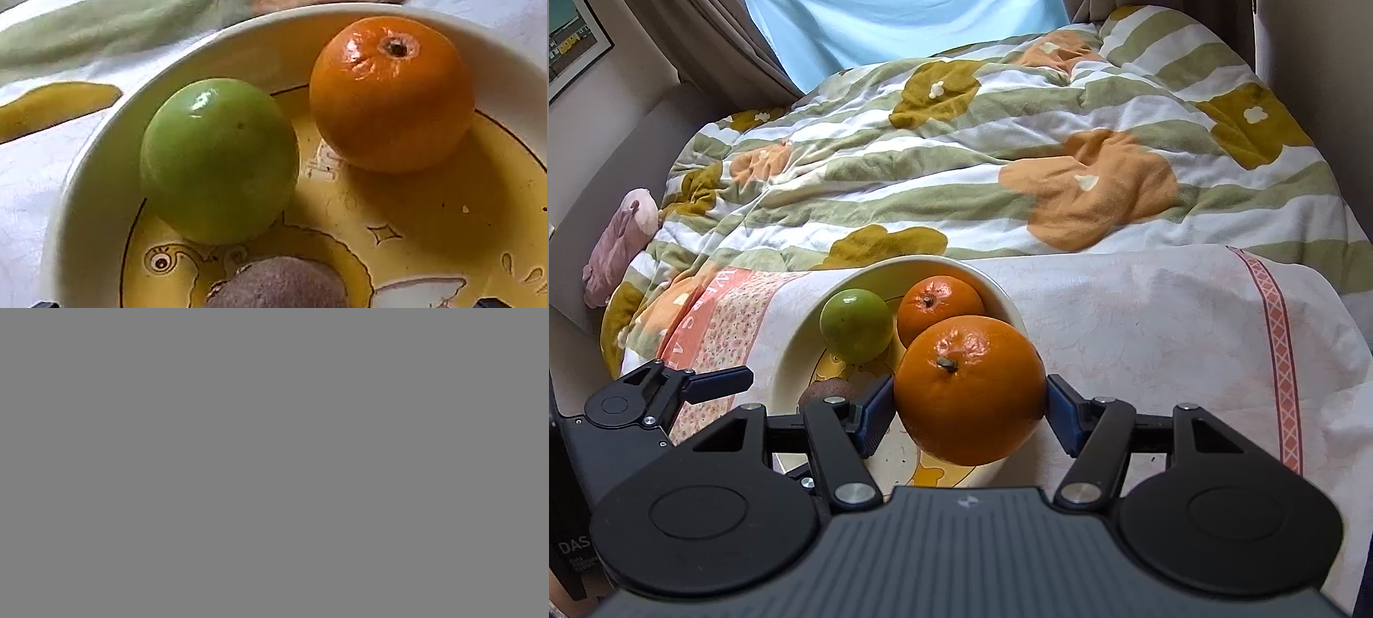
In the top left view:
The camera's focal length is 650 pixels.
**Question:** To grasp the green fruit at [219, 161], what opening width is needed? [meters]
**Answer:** 0.053 meters

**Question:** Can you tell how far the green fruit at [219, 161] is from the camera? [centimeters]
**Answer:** 19.9 centimeters

